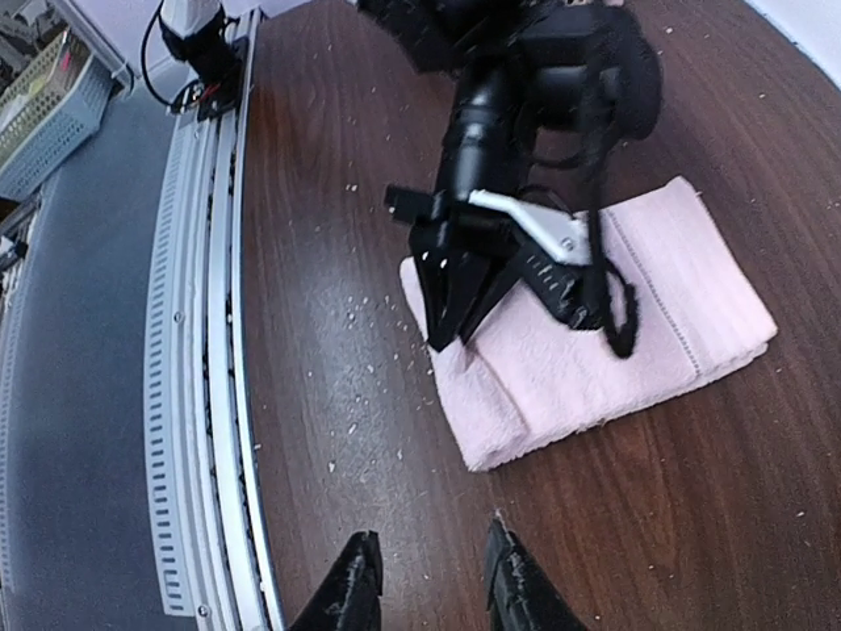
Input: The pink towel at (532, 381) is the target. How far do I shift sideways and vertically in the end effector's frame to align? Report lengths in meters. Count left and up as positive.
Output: (-0.07, -0.07)
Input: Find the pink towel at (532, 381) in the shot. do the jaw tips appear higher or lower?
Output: lower
